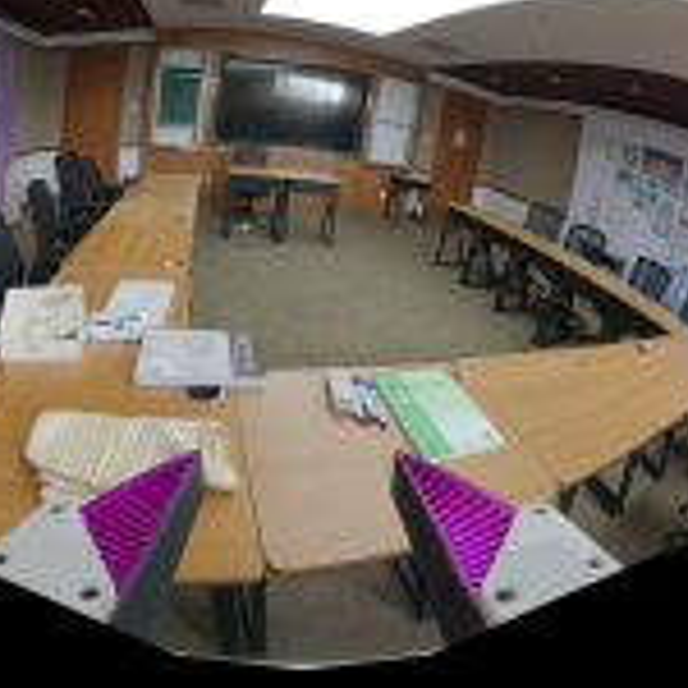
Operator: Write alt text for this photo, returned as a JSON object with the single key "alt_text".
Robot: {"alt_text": "Wide-angle view of a conference room with long tables, seen from behind a two-fingered gripper"}
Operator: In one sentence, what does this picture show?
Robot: A meeting room with wooden tables and dark chairs arranged around an open carpeted floor, a large dark screen on the far wall, and two gripper fingers in the foreground.
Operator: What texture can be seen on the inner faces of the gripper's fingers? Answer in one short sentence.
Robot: They have a series of parallel ridges.
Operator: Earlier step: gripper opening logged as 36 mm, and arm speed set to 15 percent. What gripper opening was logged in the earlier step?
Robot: 36 mm
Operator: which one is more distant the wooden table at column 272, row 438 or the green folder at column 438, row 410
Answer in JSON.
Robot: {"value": "green folder"}
